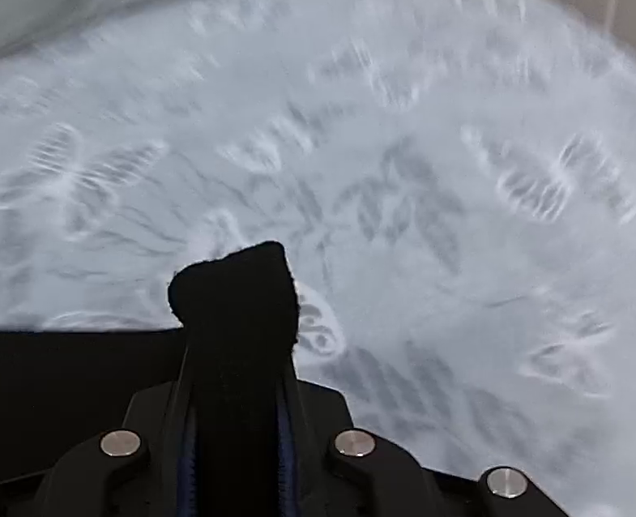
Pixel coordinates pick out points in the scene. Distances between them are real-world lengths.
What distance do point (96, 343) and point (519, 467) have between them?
0.215 m

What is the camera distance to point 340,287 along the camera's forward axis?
27.7 cm

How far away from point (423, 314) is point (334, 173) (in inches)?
5.05

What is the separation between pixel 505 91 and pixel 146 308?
1.151ft

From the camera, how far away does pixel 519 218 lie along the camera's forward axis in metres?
0.306

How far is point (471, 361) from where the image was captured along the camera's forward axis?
242 mm

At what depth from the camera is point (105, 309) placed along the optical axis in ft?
0.883

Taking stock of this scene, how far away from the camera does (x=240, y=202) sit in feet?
1.072

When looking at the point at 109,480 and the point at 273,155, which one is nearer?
the point at 109,480

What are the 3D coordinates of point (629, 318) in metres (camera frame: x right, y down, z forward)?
(0.184, 0.038, 0.250)

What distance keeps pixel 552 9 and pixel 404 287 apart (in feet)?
1.718

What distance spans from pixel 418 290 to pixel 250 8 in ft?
1.555

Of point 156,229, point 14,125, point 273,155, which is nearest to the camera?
point 156,229

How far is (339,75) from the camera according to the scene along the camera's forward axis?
440 millimetres

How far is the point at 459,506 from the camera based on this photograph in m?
0.074

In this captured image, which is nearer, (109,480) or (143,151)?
(109,480)

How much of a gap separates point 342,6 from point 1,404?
562 mm

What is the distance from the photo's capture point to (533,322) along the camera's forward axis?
0.833 ft

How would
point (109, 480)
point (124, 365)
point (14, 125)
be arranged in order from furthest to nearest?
1. point (14, 125)
2. point (124, 365)
3. point (109, 480)

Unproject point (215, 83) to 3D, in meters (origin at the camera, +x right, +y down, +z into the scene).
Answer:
(-0.095, -0.165, 0.444)

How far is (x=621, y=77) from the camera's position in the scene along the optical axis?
43.2cm

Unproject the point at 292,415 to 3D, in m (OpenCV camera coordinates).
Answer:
(-0.004, 0.029, 0.090)

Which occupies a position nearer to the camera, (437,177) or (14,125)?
(437,177)
